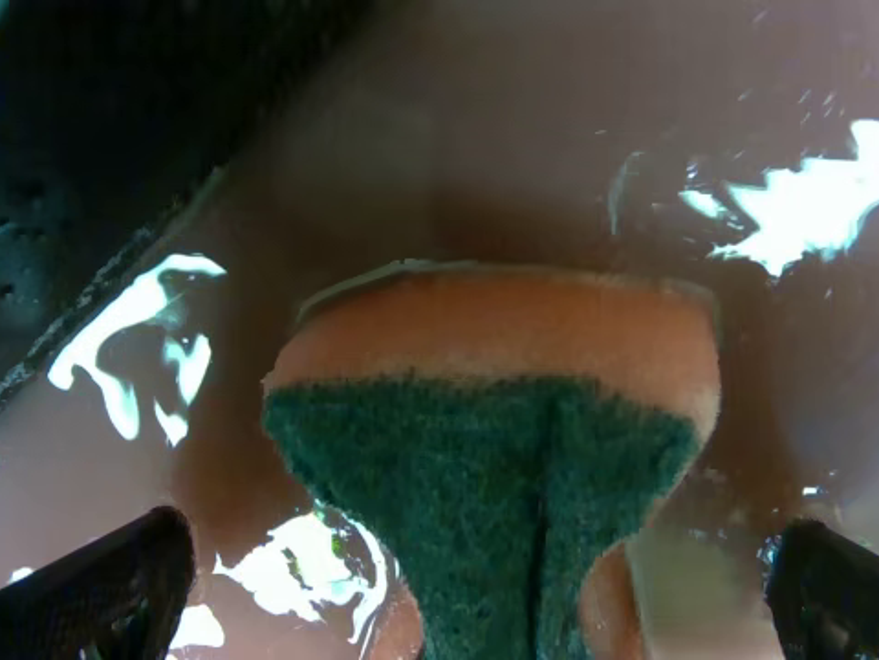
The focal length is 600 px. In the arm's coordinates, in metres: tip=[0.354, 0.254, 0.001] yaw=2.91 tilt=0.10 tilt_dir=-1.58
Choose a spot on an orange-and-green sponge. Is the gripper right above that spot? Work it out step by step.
Orange-and-green sponge: pixel (497, 440)
Spot straight below the gripper: (474, 542)
Error right in the image ≈ 0.003 m
Error up in the image ≈ 0.027 m
Image right, in the arm's axes = (cos(yaw), sin(yaw)) = (cos(2.91), sin(2.91)) = (-0.973, 0.230)
Image up, in the arm's axes = (-sin(yaw), cos(yaw)) = (-0.230, -0.973)
Move = error right · image right + error up · image up = 0.003 · (-0.973, 0.230) + 0.027 · (-0.230, -0.973) = (-0.009, -0.026) m
Target = tip + move = (0.354, 0.254) + (-0.009, -0.026) = (0.345, 0.228) m
Length of the move = √((-0.009)² + (-0.026)²) = 0.028 m
Lined up (within 0.02 m)? 0.028 ≥ 0.02, so no
